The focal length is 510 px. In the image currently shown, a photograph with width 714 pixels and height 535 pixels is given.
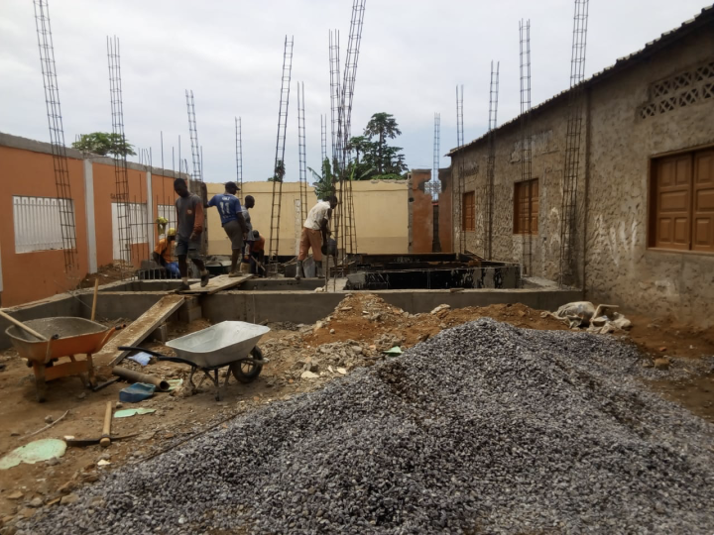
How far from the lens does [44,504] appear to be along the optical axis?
10.0ft

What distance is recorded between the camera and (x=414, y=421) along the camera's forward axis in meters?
3.68

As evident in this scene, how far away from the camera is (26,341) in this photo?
4574 mm

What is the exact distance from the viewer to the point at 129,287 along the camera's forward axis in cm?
873

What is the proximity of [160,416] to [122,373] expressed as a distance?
1.13m

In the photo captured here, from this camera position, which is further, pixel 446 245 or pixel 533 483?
pixel 446 245

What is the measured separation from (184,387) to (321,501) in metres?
2.44

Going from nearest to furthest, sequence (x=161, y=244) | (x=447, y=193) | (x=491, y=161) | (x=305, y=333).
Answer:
(x=305, y=333) → (x=161, y=244) → (x=491, y=161) → (x=447, y=193)

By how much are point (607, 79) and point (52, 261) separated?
1104 cm

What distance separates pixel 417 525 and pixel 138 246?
44.5 feet

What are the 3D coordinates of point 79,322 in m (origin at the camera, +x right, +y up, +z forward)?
(-2.90, -0.58, 5.32)

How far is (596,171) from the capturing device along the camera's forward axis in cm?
805

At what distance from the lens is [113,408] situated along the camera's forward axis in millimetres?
4570

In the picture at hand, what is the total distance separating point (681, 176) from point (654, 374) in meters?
2.76

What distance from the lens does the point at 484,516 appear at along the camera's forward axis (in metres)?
2.85

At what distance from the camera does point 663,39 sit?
19.9 feet

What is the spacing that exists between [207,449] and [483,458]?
5.99ft

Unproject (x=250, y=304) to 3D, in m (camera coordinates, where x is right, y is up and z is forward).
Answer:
(-1.60, -0.56, 7.64)

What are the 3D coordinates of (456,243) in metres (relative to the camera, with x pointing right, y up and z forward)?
(3.26, 0.79, 16.64)

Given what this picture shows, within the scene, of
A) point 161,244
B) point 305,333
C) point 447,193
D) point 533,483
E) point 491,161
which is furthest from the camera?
point 447,193

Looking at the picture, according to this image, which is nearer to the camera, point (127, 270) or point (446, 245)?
point (127, 270)

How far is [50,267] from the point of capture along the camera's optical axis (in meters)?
10.7

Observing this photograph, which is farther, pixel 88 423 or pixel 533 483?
pixel 88 423
